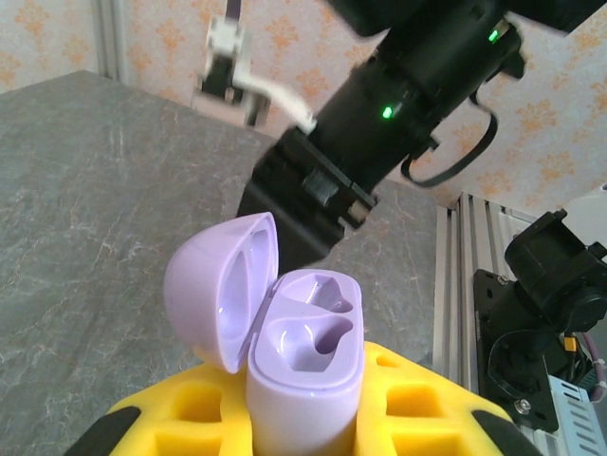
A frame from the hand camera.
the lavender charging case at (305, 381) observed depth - 5.8cm.
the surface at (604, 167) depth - 57.7cm.
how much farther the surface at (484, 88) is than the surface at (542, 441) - 23.6cm.
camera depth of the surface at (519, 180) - 62.9cm.
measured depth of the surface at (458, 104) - 20.0cm.
